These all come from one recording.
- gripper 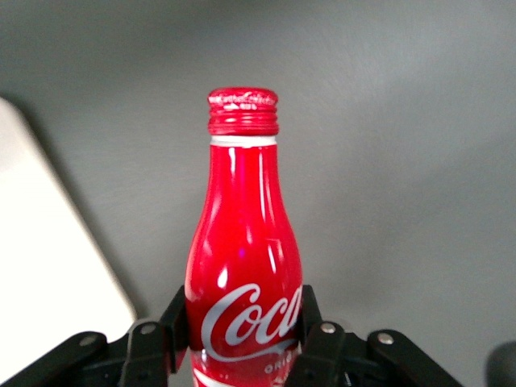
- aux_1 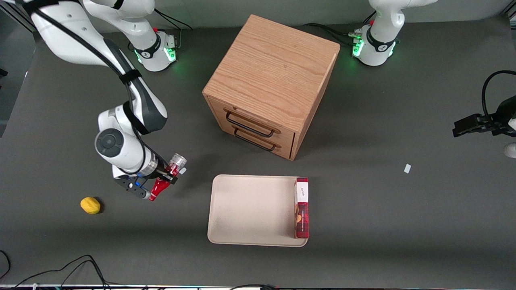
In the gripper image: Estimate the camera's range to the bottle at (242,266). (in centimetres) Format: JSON {"answer_cm": 11.0}
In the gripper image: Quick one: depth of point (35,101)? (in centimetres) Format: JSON {"answer_cm": 28.1}
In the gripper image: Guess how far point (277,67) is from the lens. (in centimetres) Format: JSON {"answer_cm": 27.4}
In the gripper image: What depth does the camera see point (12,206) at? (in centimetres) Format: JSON {"answer_cm": 29.0}
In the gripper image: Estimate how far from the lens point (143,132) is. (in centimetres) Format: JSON {"answer_cm": 28.2}
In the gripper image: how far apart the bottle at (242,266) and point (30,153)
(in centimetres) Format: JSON {"answer_cm": 27.9}
